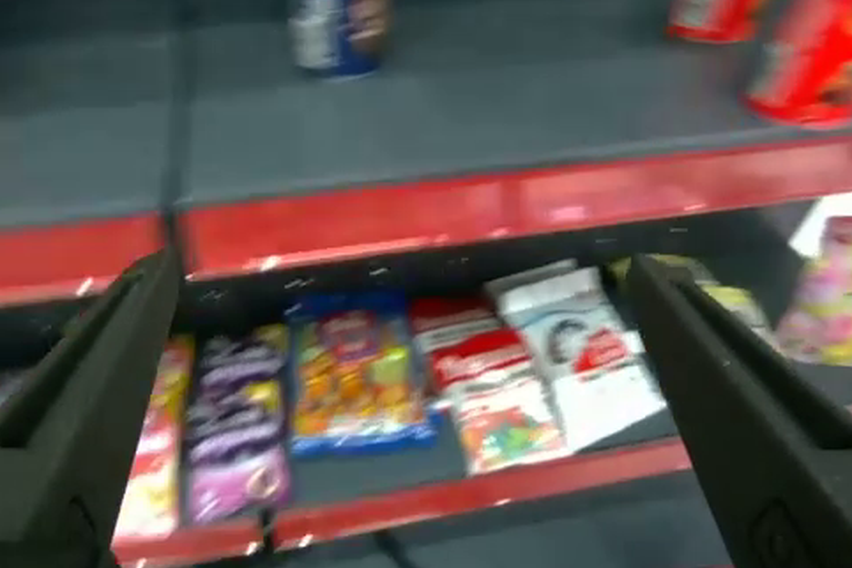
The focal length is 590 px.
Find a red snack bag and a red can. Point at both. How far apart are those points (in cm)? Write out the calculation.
Red snack bag: at (494, 386), depth ~ 69.4 cm
Red can: at (835, 46), depth ~ 36.1 cm
Gap across the image ~ 29.1 cm
Depth gap = 69.4 - 36.1 = 33.3 cm
Total distance = sqrt(gap across the image**2 + depth gap**2) = sqrt(29.1**2 + 33.3**2) = 44.2 cm
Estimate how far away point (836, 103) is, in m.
0.376
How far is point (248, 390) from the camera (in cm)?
70.6
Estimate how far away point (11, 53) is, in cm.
50.8
